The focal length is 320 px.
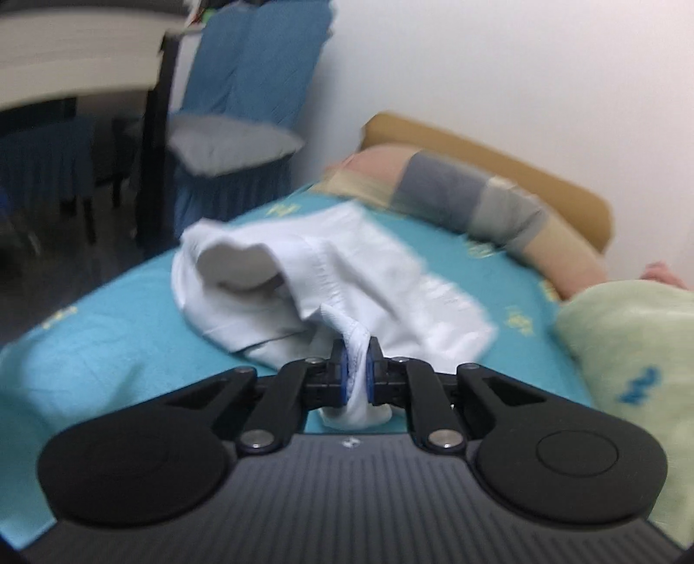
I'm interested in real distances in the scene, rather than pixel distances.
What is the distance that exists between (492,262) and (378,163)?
288 mm

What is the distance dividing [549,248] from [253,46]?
1089mm

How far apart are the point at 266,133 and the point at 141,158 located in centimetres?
37.9

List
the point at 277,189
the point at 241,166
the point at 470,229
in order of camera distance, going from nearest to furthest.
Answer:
the point at 470,229 → the point at 241,166 → the point at 277,189

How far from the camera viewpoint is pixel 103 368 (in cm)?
18.8

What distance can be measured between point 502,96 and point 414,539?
40.11 inches

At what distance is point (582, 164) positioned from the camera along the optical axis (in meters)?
0.722

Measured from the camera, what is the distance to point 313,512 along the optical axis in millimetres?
39

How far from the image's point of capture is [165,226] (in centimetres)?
73.2

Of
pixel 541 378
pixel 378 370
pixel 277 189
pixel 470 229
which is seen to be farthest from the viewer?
pixel 277 189

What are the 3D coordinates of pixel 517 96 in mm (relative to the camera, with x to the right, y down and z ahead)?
(482, -514, 751)

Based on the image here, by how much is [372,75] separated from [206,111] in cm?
64.3

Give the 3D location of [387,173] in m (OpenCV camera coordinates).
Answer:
(0.065, -0.187, 0.586)

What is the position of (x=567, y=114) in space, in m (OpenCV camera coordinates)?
(0.620, -0.457, 0.696)

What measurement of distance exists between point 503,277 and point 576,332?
18.8 cm

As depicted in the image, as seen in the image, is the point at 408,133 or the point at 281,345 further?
the point at 408,133

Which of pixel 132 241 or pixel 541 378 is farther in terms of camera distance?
pixel 132 241

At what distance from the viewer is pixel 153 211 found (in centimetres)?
67.7

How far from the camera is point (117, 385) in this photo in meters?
0.182

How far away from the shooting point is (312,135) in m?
1.081

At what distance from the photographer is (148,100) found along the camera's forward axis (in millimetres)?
526

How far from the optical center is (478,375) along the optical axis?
8.5 centimetres

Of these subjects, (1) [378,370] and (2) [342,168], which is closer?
(1) [378,370]
